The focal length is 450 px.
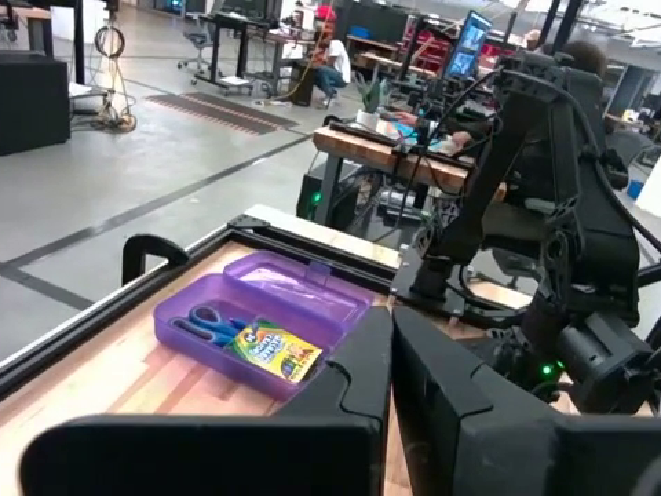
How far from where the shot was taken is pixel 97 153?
3370mm

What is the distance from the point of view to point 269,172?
373.5 cm

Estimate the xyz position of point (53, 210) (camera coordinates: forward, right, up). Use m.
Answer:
(2.545, -1.531, 0.209)

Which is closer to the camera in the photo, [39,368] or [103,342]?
[39,368]

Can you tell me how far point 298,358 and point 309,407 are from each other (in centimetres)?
49.0

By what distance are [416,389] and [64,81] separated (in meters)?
3.94

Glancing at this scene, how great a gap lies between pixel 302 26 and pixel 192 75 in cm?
177.0

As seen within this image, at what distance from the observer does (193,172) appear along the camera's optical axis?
3.42 m

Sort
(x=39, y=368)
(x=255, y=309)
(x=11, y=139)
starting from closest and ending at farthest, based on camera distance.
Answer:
1. (x=39, y=368)
2. (x=255, y=309)
3. (x=11, y=139)

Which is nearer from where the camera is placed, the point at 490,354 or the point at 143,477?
the point at 143,477

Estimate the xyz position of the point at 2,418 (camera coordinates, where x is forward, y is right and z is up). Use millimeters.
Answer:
(427, -304, -158)

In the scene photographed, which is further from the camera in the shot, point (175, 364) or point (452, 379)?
point (175, 364)

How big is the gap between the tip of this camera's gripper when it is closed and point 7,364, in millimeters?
505

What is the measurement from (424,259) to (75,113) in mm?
4141

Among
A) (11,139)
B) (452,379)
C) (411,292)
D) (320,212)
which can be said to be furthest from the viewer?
(11,139)

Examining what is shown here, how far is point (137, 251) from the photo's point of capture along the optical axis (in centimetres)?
68.8

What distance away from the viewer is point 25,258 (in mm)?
2103

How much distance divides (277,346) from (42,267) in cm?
195.3

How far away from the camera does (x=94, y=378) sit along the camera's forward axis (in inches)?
19.37

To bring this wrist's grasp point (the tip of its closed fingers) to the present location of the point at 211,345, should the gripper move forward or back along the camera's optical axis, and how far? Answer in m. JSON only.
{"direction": "forward", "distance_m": 0.427}

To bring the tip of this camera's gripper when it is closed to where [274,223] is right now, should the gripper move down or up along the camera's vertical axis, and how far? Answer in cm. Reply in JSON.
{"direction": "up", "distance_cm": 6.8}

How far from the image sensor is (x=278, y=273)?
2.415 feet

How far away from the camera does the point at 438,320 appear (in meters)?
0.72

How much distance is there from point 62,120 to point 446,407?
156.13 inches

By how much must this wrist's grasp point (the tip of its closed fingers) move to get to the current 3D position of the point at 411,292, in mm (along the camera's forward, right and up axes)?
(634, 119, -55)

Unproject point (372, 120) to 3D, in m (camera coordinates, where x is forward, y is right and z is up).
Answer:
(2.013, 0.193, 0.576)

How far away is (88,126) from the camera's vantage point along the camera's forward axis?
3.88m
